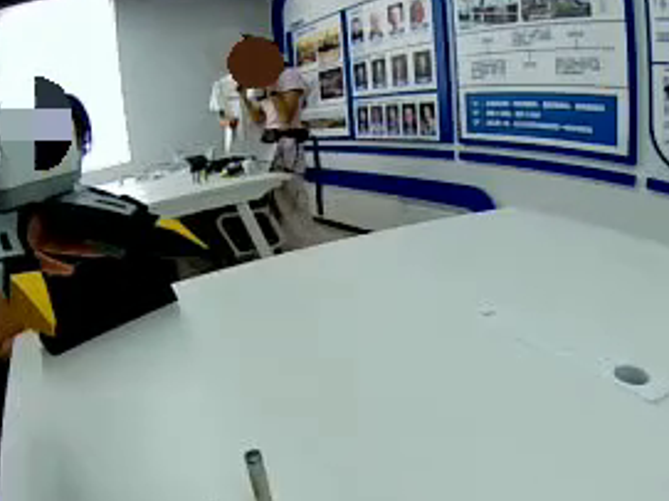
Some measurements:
Q: What's the depth to pixel (344, 366)?
A: 0.54 meters.
Q: Please tell me the depth of pixel (30, 378) as seen from the camera.
A: 0.61 meters.
Q: Need the closer of pixel (272, 430) and pixel (430, 164) to the camera.
A: Pixel (272, 430).
